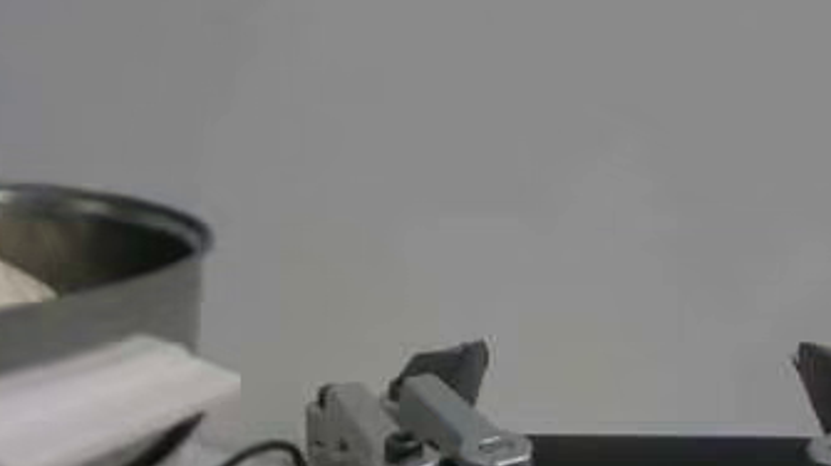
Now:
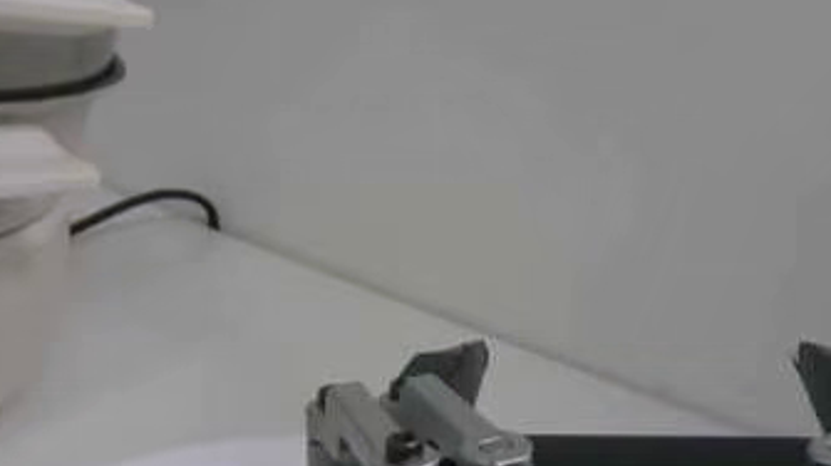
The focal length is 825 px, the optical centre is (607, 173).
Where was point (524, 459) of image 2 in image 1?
on the gripper
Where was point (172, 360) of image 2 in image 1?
out of view
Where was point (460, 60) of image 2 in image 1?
[522, 269]
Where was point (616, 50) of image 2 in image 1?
[678, 237]
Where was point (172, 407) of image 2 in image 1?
out of view
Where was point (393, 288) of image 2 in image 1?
out of view
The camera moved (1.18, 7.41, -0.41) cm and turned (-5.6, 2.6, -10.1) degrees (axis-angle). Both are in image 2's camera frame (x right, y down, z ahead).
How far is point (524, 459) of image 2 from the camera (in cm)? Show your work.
Same point in image 1: it moves with the camera, so can't triangulate
Estimated depth ≈ 14.5 cm
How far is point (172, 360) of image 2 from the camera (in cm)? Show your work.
Same point in image 1: out of view, so can't triangulate
Estimated depth ≈ 42.8 cm
